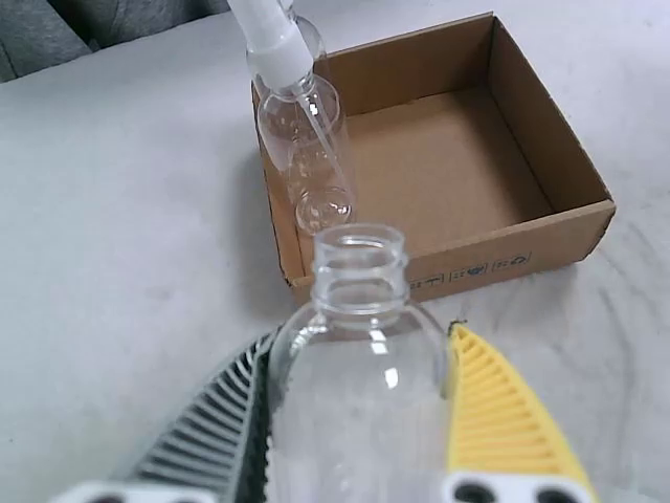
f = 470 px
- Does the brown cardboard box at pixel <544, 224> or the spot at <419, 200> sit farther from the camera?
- the spot at <419, 200>
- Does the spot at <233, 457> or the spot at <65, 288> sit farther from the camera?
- the spot at <65, 288>
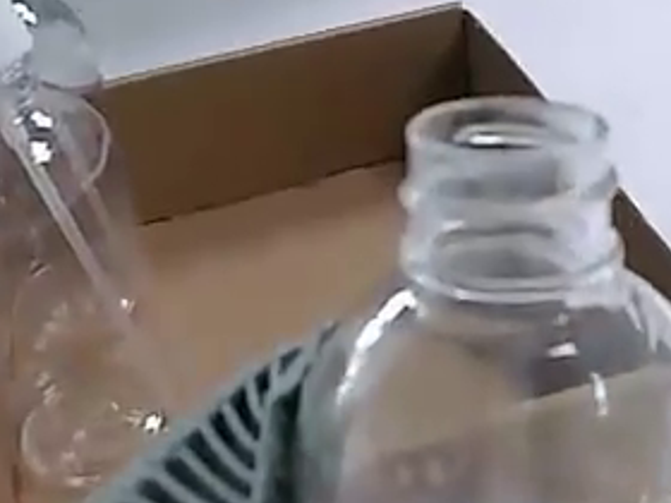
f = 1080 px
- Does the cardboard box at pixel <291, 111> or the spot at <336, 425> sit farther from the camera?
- the cardboard box at pixel <291, 111>
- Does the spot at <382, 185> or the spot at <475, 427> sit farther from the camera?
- the spot at <382, 185>
